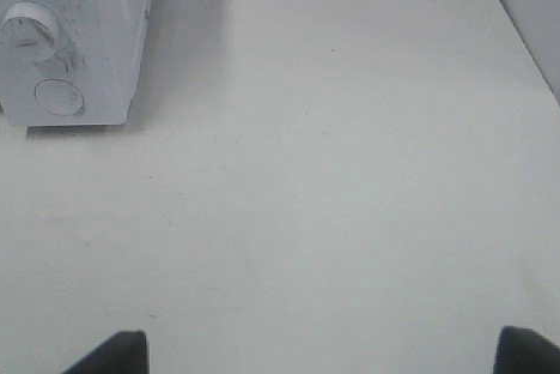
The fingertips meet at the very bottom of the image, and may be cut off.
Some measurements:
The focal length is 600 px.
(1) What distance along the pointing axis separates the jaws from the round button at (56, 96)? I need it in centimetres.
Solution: I'd say 37.9 cm.
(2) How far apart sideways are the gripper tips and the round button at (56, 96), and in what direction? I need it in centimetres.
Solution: Roughly 20.0 cm left.
